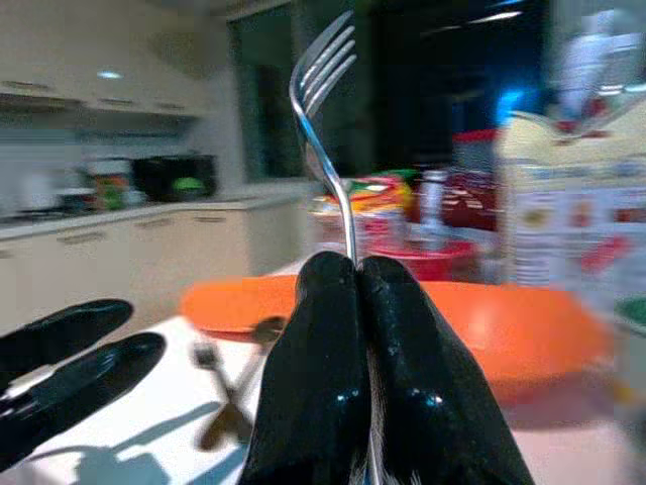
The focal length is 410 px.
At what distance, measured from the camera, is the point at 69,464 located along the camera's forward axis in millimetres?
279

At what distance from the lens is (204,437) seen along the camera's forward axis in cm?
29.4

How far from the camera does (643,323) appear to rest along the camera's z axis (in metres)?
0.260

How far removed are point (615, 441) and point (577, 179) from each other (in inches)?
8.85

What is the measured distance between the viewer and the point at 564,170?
0.384 meters

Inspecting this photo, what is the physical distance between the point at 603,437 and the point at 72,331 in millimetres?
337

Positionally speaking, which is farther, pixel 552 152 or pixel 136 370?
pixel 552 152

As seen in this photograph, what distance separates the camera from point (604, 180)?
0.370 meters

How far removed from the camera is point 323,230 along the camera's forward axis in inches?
24.58

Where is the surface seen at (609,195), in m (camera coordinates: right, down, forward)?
(0.262, -0.039, 0.370)

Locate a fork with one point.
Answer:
(311,135)

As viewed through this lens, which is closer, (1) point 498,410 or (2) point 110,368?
(1) point 498,410

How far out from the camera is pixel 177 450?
0.282m

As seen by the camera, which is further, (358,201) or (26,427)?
(358,201)

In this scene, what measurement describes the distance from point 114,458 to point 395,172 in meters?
0.566

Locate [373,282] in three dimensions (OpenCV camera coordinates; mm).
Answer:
(11, 9, 83)

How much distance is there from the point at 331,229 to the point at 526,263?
284 millimetres

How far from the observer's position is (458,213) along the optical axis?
52.2 centimetres
